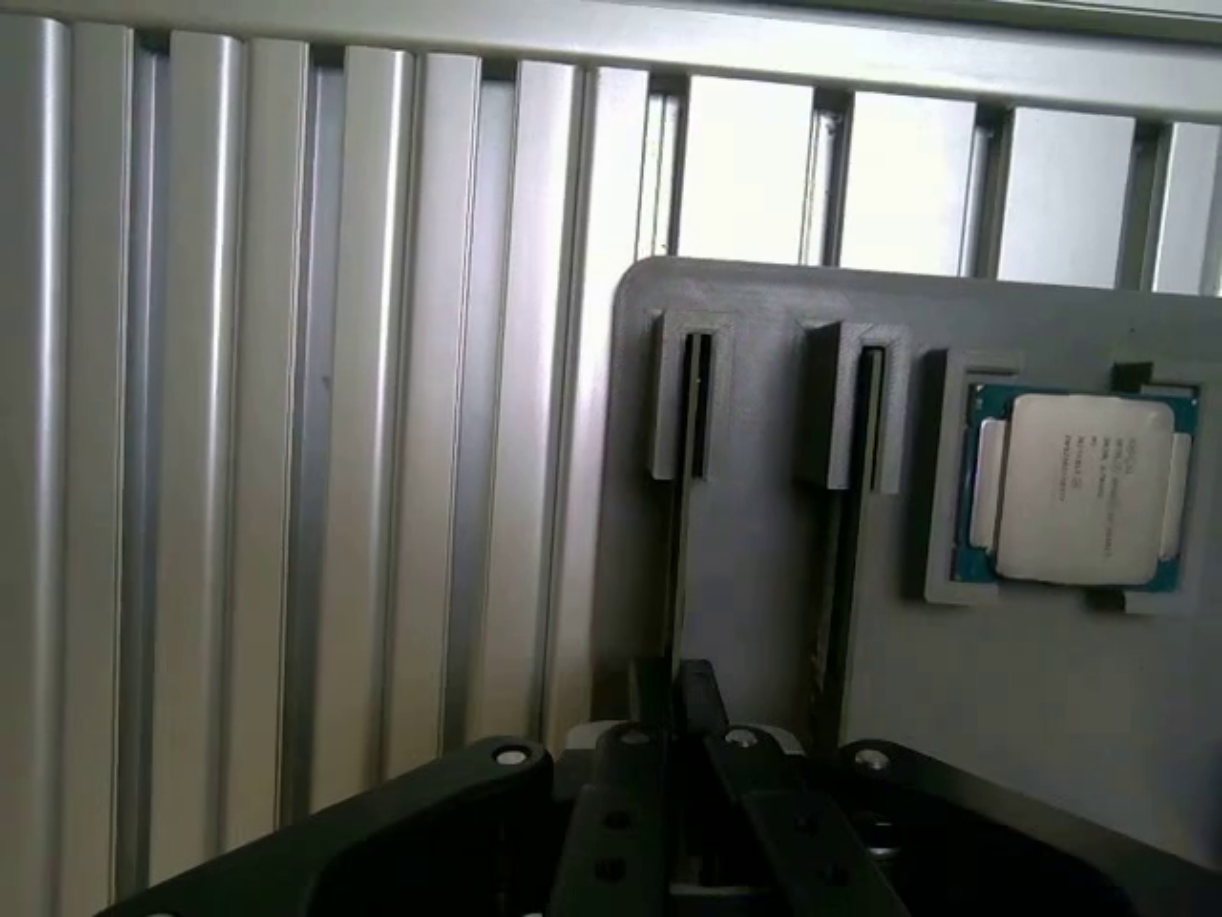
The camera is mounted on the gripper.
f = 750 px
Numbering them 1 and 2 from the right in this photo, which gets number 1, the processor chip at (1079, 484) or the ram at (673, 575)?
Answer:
the processor chip
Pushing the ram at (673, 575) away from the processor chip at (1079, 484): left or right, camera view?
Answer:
left
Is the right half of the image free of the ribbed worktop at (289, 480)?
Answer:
yes
